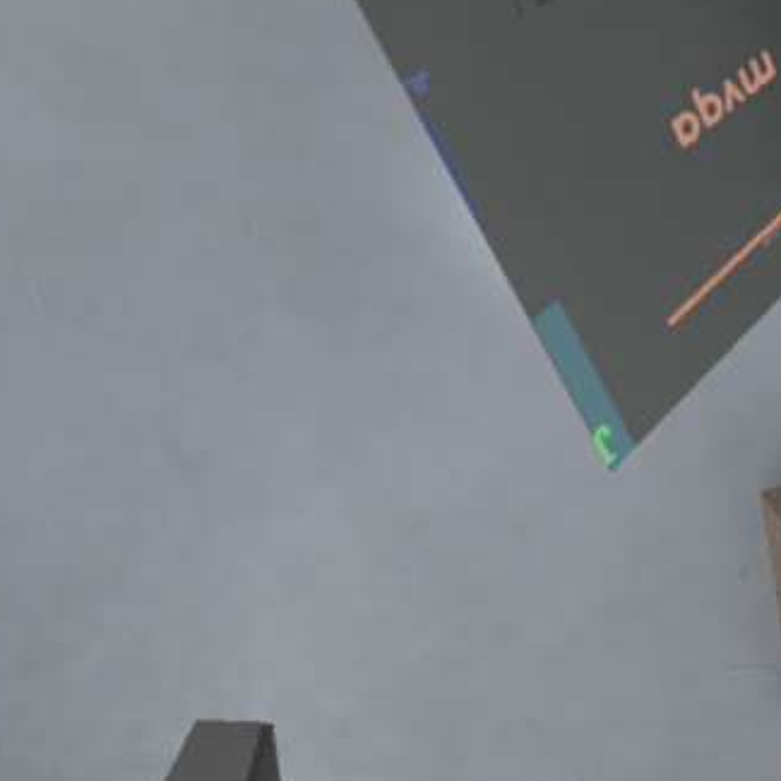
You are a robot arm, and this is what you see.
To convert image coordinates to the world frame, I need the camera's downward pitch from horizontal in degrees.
71

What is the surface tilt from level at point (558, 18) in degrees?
43

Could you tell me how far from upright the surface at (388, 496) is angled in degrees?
90

